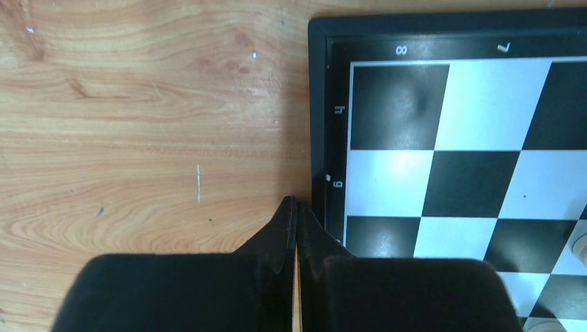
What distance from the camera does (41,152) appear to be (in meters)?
0.149

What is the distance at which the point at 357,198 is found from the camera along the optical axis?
0.138 m

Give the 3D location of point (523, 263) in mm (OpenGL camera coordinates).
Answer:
(110, -47, -145)

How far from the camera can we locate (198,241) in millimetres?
170

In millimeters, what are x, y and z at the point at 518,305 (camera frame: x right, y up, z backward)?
(116, -72, -155)

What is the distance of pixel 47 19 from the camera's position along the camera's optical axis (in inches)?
4.63

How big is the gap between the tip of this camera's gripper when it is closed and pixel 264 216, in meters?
0.020

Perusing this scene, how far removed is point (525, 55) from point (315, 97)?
0.254 feet

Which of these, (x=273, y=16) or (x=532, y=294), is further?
(x=532, y=294)

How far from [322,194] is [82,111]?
0.384 ft

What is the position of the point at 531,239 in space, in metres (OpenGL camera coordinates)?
(0.110, -0.033, -0.139)

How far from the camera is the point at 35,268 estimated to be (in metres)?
0.194

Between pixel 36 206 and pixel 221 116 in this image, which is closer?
pixel 221 116

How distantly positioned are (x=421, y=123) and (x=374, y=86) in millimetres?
25

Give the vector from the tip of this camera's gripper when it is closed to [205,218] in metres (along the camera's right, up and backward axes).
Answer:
(-0.049, -0.008, -0.011)

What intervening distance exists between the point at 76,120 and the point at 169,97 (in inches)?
1.94

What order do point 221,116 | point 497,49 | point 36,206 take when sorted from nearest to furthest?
point 497,49 → point 221,116 → point 36,206

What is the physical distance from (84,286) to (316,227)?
0.251ft

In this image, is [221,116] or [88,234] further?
[88,234]

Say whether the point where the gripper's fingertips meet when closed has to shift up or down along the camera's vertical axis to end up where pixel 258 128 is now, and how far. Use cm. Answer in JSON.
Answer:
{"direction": "up", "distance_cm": 3.6}

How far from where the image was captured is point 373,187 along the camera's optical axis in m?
0.135

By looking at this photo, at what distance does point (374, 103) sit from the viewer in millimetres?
119

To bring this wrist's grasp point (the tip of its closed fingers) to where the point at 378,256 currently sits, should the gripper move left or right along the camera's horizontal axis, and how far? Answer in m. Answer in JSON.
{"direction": "right", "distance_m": 0.041}

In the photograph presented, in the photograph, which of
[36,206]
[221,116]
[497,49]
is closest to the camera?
[497,49]

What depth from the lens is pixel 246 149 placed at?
5.45 inches

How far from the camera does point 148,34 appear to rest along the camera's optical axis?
0.384 feet

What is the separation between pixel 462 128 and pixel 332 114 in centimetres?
5.3
